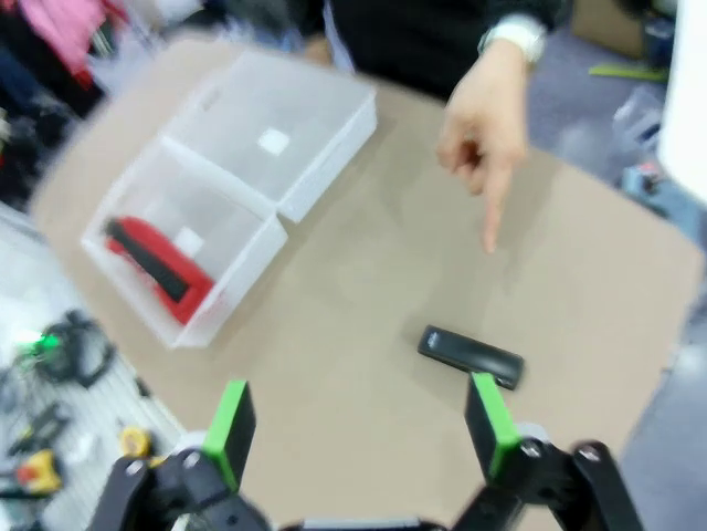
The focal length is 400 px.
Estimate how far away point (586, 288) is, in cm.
42.7
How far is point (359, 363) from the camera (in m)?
0.463
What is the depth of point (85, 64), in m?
1.403
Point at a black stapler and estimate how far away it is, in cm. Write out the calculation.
Position in the image: (468, 355)
Edge pixels: (465, 371), (478, 340)
Size in pixels = √((478 - 465)² + (371 - 340)²) = 34 px
Real size ≈ 3.4 cm
Distance from the camera = focal length · real size / size in pixels = 400 · 3.4 / 34 = 40.0 cm
